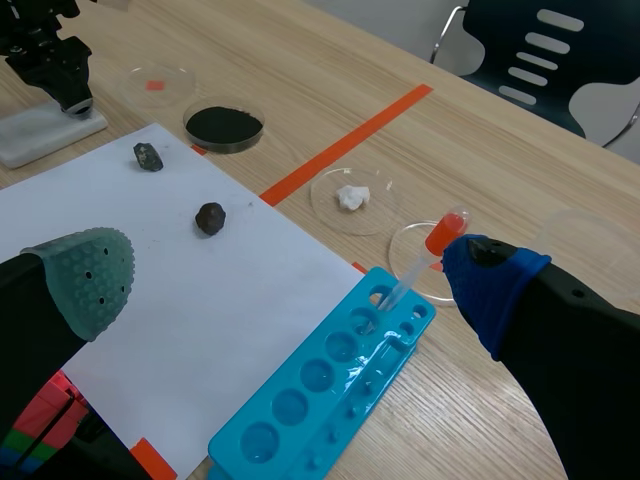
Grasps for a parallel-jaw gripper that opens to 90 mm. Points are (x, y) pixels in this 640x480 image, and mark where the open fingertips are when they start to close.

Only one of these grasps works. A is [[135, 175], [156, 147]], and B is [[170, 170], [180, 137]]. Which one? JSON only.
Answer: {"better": "A", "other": "misses"}

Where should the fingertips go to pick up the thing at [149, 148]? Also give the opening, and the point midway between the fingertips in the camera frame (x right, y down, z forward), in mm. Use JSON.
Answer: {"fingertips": [[121, 158], [176, 164]], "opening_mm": 54, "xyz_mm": [-176, -76, 386]}

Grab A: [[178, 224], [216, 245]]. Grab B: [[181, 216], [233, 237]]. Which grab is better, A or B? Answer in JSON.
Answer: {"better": "B", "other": "slips"}

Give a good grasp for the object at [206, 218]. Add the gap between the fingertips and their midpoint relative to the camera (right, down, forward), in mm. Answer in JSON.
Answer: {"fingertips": [[195, 210], [229, 233]], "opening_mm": 41, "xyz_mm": [-102, -14, 351]}

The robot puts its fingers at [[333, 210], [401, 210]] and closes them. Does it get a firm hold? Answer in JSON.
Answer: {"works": false, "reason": "slips"}

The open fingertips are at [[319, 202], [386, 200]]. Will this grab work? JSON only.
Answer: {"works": true}

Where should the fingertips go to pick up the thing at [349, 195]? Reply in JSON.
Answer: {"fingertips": [[326, 195], [377, 208]]}

